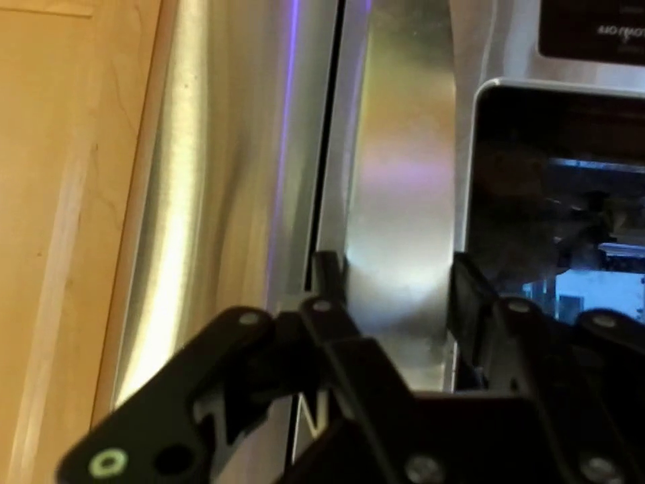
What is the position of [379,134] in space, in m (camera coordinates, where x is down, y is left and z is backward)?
(-0.037, -0.019, -0.171)

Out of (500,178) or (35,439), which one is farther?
(35,439)

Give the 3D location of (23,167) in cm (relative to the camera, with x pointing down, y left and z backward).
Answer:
(-4.6, 18.4, -29.6)

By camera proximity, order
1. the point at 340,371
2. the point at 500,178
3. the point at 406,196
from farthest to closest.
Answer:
the point at 500,178
the point at 406,196
the point at 340,371

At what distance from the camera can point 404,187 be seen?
0.16 metres

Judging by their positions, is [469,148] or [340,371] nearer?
[340,371]

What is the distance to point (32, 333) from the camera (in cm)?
27.9

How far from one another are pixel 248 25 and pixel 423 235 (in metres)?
0.13

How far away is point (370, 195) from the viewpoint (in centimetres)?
16.2

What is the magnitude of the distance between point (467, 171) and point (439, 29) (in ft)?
0.18

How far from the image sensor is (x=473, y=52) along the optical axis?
0.21 m

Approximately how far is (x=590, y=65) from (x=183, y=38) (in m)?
0.18

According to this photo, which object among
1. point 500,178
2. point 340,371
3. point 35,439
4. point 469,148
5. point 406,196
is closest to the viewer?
point 340,371

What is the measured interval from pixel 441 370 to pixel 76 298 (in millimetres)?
217

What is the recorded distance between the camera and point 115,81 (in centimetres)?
29.6

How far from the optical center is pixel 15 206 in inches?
11.52

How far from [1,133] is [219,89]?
0.17m

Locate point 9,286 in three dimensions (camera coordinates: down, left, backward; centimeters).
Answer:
(2.6, 18.5, -28.5)

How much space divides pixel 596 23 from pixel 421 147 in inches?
4.54

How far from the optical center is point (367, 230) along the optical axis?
158 millimetres

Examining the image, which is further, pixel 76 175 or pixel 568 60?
pixel 76 175

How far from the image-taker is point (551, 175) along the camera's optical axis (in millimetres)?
231

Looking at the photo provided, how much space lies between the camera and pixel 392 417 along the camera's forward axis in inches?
3.15
